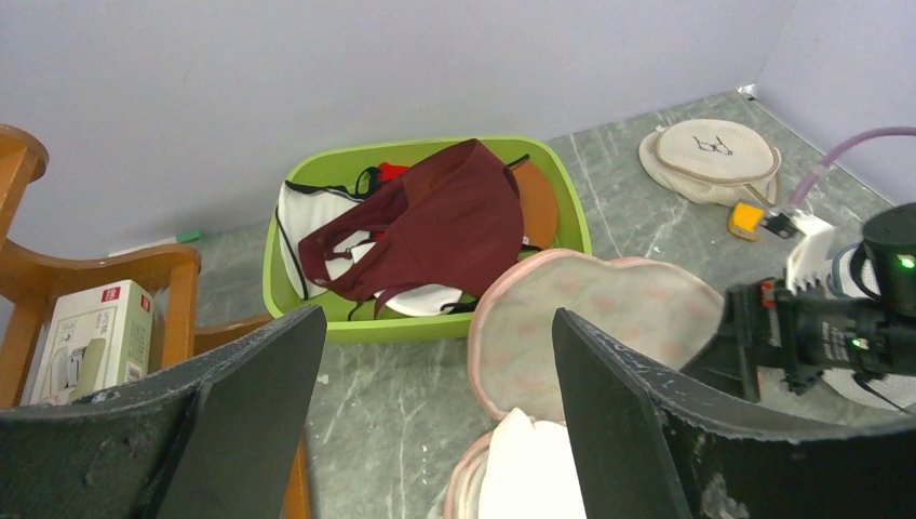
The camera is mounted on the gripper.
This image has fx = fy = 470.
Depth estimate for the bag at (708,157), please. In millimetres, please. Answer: 649 millimetres.
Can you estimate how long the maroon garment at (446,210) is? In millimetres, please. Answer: 229 millimetres.
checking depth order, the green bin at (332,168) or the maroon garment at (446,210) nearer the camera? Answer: The maroon garment.
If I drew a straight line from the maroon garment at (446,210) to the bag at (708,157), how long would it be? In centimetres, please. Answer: 39.6 centimetres.
